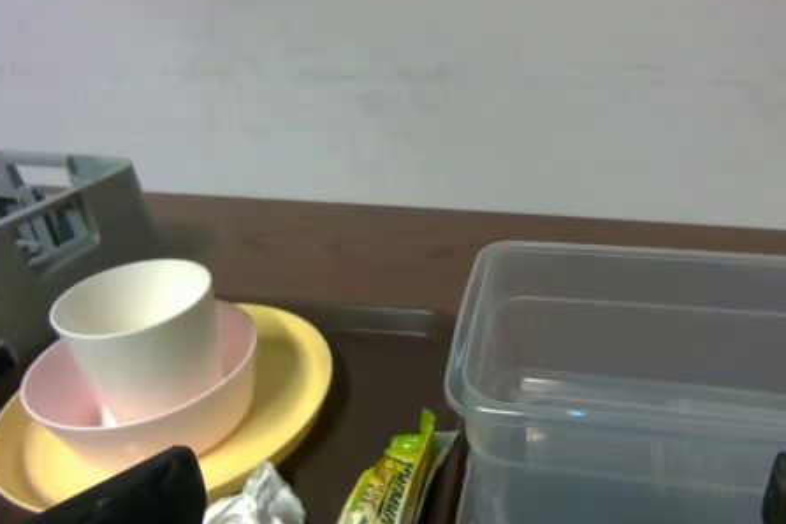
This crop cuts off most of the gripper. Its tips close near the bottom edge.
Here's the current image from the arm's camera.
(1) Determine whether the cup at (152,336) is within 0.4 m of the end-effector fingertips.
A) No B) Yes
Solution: B) Yes
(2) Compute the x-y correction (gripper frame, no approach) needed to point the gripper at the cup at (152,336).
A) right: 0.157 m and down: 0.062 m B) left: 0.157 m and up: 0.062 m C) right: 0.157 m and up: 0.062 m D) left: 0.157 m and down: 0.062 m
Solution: D) left: 0.157 m and down: 0.062 m
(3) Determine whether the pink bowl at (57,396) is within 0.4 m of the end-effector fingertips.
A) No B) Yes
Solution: B) Yes
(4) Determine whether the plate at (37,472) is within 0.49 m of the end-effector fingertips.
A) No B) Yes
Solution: B) Yes
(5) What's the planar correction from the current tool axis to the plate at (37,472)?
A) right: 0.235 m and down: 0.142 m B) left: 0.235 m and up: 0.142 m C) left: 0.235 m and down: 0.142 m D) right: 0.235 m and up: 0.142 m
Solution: C) left: 0.235 m and down: 0.142 m
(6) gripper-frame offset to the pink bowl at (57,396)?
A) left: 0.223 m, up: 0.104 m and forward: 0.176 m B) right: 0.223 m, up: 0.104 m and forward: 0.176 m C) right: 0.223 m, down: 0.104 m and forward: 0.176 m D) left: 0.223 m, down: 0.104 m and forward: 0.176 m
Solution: D) left: 0.223 m, down: 0.104 m and forward: 0.176 m
